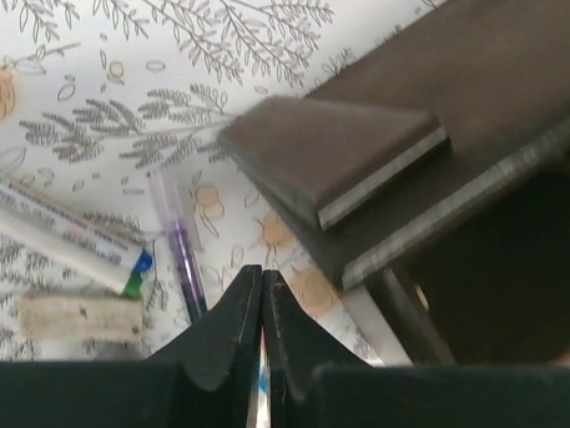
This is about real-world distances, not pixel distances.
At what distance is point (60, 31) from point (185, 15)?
0.052 metres

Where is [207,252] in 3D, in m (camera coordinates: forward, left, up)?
(0.234, 0.037, -0.019)

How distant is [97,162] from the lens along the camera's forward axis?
8.42 inches

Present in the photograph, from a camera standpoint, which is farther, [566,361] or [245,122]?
[245,122]

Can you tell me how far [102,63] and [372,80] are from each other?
0.370 ft

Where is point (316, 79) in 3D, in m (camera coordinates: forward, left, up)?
(0.226, -0.014, 0.062)

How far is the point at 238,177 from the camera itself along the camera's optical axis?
229 mm

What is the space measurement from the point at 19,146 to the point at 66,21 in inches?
2.22

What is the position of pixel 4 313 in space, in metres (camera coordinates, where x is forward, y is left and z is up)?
(0.220, 0.130, -0.046)

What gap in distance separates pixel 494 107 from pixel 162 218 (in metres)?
0.156

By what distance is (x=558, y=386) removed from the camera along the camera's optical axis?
0.111ft

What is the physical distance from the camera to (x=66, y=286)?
0.225 meters

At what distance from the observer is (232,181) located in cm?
22.9

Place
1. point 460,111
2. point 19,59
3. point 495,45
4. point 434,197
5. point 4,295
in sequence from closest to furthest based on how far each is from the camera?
1. point 434,197
2. point 460,111
3. point 495,45
4. point 19,59
5. point 4,295

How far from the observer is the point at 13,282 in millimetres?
218

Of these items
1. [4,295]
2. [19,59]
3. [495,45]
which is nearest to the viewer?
[495,45]

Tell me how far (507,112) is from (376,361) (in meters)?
0.190

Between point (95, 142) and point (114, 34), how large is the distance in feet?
0.153

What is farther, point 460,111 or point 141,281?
point 141,281

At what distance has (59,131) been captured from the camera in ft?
0.681

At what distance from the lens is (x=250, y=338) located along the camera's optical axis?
0.092m

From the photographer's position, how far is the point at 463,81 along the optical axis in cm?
13.7

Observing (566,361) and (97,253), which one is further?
(97,253)
